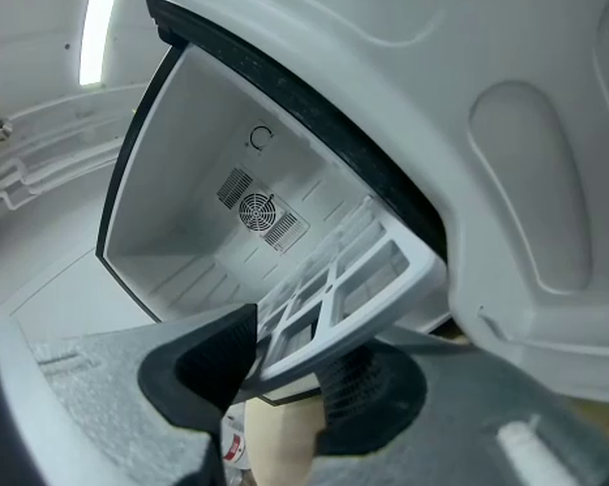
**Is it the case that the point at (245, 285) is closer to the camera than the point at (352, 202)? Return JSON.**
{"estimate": false}

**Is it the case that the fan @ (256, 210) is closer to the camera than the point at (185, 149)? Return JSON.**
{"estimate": false}

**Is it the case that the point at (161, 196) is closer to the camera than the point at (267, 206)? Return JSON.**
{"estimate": true}

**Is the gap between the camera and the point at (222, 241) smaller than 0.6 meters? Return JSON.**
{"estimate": true}

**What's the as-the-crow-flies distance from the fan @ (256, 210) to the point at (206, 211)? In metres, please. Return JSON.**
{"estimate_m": 0.123}

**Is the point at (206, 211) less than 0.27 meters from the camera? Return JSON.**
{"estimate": false}

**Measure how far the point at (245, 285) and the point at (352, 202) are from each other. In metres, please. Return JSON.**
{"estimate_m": 0.326}

